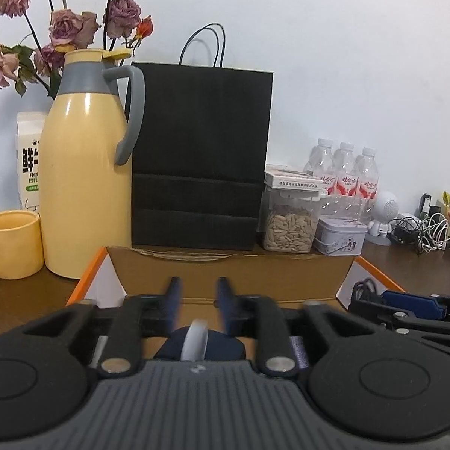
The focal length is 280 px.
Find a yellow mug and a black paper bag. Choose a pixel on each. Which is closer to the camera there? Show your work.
Yellow mug: pixel (9, 238), depth ≈ 31.3 cm
Black paper bag: pixel (199, 152), depth ≈ 47.2 cm
Compare the depths: 31.3 < 47.2
Closer: yellow mug
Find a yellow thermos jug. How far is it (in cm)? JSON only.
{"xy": [87, 140], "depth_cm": 31.5}
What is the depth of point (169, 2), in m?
0.477
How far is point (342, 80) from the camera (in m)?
0.543
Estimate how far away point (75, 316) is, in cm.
8.2
